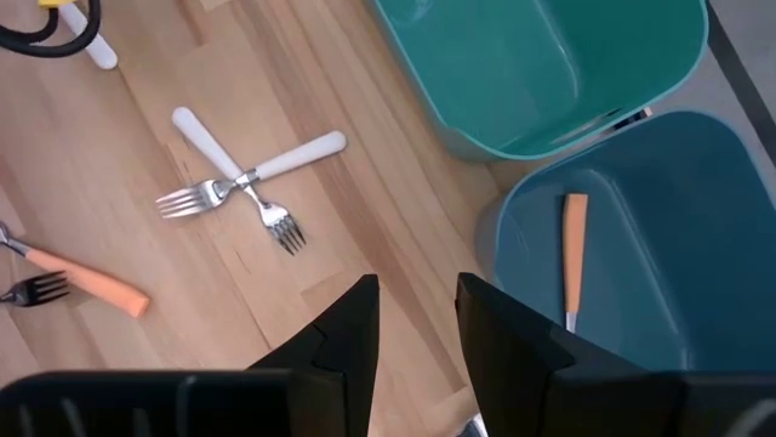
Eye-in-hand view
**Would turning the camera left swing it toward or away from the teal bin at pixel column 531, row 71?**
Away from.

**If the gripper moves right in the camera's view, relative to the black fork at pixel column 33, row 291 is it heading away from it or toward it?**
Away from it.

